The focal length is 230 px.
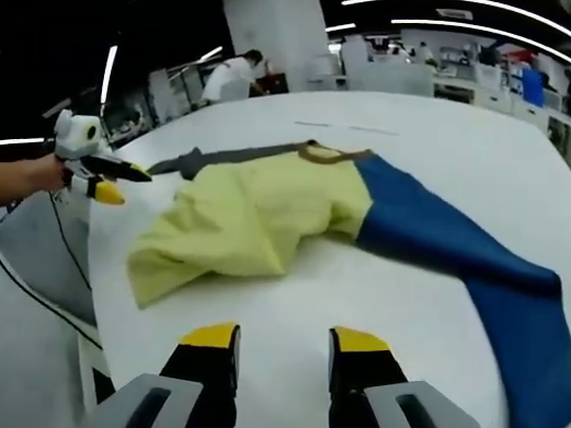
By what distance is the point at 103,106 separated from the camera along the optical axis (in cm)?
375.2

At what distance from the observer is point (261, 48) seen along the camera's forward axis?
8.669 ft

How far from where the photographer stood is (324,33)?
270.1cm

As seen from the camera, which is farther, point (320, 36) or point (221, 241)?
point (320, 36)

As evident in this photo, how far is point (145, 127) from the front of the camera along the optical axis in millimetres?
4508

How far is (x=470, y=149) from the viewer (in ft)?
1.045

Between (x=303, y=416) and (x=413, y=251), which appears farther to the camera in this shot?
(x=413, y=251)

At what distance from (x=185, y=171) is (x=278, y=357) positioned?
1.371 ft

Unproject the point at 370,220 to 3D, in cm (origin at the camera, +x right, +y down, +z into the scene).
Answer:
(7.3, 0.5, 19.0)

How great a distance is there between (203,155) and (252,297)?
0.434 meters

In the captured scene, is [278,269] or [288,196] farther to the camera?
[288,196]

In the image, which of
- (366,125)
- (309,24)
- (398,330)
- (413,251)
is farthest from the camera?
(309,24)

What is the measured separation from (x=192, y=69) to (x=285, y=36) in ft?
10.976

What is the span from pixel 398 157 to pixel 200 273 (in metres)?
0.324

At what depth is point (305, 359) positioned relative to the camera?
4.90 inches

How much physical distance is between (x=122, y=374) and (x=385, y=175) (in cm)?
35.4

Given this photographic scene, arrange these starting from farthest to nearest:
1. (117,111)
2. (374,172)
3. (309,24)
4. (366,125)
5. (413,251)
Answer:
(117,111) → (309,24) → (366,125) → (374,172) → (413,251)

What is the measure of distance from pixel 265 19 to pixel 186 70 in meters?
3.162

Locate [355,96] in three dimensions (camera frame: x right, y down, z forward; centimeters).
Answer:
(29.9, -49.5, 86.3)

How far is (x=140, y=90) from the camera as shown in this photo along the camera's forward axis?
4166 mm

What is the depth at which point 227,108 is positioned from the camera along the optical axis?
1270 millimetres

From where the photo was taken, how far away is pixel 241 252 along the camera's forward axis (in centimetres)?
18.9

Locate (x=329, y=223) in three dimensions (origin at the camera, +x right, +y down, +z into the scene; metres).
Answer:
(0.040, 0.009, 0.208)
